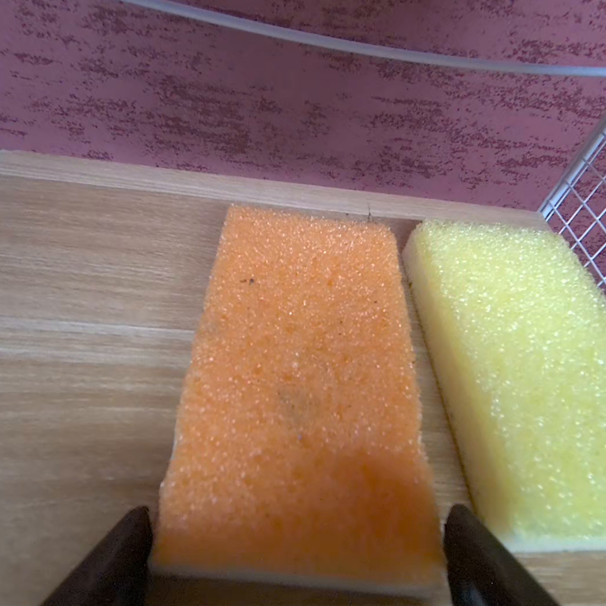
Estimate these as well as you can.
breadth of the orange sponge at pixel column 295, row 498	6.4 cm
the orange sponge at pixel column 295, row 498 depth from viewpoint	9.1 cm
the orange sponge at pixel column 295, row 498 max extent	11.5 cm
